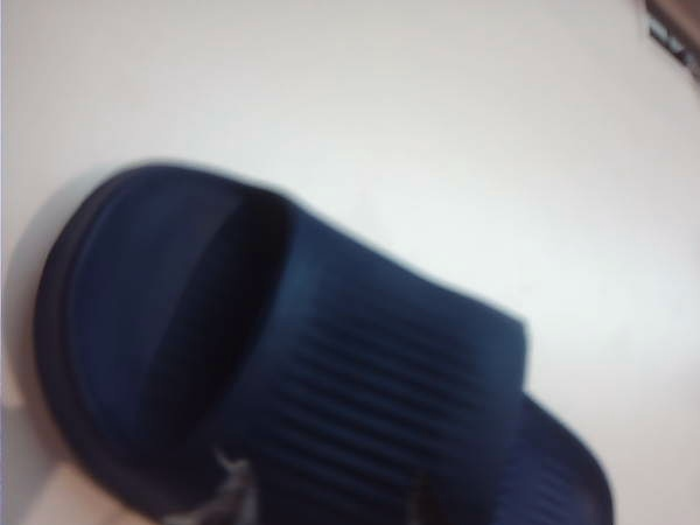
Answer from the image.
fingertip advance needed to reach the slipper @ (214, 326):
78 millimeters
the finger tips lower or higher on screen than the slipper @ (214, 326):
Lower
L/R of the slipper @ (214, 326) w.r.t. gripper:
Left
